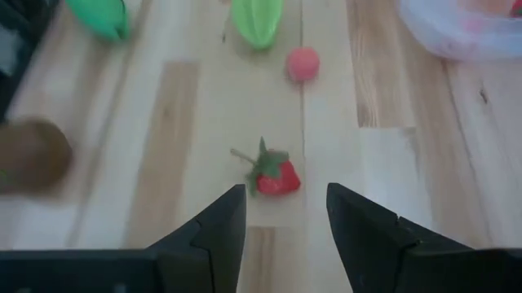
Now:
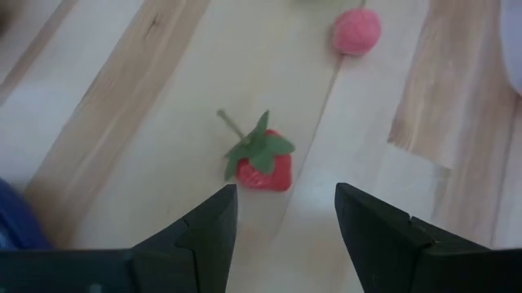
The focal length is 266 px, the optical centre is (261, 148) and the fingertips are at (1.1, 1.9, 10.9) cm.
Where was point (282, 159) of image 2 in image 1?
[285, 164]
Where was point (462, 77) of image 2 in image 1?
[394, 57]
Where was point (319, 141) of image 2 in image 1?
[308, 143]
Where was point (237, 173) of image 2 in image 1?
[258, 187]
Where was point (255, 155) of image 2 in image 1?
[264, 168]
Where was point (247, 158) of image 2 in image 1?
[260, 173]
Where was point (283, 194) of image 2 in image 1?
[298, 191]
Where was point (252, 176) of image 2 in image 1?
[269, 184]
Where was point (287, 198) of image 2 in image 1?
[303, 194]
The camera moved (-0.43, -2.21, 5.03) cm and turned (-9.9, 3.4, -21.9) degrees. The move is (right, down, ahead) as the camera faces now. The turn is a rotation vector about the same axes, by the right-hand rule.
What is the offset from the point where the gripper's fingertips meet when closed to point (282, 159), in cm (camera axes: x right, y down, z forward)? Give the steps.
Match in image 1: (285, 164)
Lens distortion: small
With the camera's turn undone = (285, 164) rotated by (9.9, -3.4, 21.9) degrees = (271, 124)
Shift in y = 124 − 159 = -35 px
Pixels from centre = 124 − 148 = -24 px
Depth = (focal length × move down − pixels from centre × move ahead) / shift = (266 × (-2.21) − (-24) × 5.03) / (-35) = (-587.86 − (-120.72)) / (-35) = -467.14 / (-35) = 13.3 cm
Right of the camera = (x − centre x) × depth / focal length = (282 − 261) × 13.3 / 266 = 1.1 cm
Down from the camera = (y − centre y) × depth / focal length = (159 − 148) × 13.3 / 266 = 0.6 cm
Offset = (right, down, depth) − fingertips = (1.1, 0.6, 13.3) − (1.1, 1.9, 10.9) = (0.0, -1.3, 2.4) cm
Is that point where the fingertips would close? no
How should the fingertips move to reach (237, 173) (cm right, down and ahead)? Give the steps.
Match in image 1: (258, 187)
Lens distortion: small
With the camera's turn undone = (258, 187) rotated by (9.9, -3.4, 21.9) degrees = (237, 135)
Shift in y = 135 − 173 = -38 px
Pixels from centre = 135 − 148 = -13 px
Depth = (focal length × move down − pixels from centre × move ahead) / shift = (266 × (-2.21) − (-13) × 5.03) / (-38) = (-587.86 − (-65.39)) / (-38) = -522.47 / (-38) = 13.7 cm
Right of the camera = (x − centre x) × depth / focal length = (237 − 261) × 13.7 / 266 = -1.2 cm
Down from the camera = (y − centre y) × depth / focal length = (173 − 148) × 13.7 / 266 = 1.3 cm
Offset = (right, down, depth) − fingertips = (-1.2, 1.3, 13.7) − (1.1, 1.9, 10.9) = (-2.3, -0.6, 2.8) cm
Is that point where the fingertips would close? no
